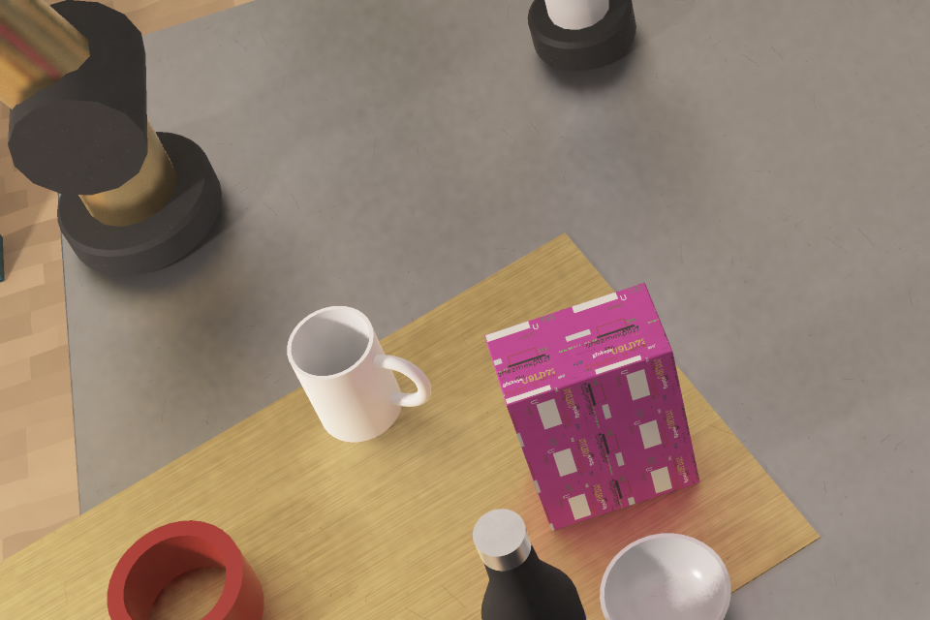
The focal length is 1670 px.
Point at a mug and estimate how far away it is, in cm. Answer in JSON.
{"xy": [356, 389], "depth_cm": 121.7}
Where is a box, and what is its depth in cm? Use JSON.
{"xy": [596, 405], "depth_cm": 107.9}
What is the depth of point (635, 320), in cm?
107.3
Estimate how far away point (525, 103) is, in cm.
144.3
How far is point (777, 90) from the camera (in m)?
1.388
